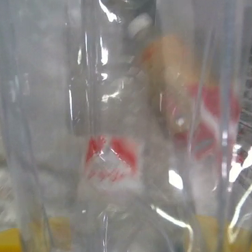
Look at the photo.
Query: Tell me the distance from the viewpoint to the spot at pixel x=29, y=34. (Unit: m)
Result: about 0.305 meters
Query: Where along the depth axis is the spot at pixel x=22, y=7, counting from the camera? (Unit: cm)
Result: about 31.2 centimeters
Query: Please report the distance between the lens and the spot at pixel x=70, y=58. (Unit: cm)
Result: about 30.5 centimeters
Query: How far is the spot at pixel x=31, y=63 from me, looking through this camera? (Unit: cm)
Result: about 29.7 centimeters
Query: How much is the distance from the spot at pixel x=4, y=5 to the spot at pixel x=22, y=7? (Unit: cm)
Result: about 2.0 centimeters
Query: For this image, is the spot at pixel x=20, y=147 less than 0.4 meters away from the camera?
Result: yes
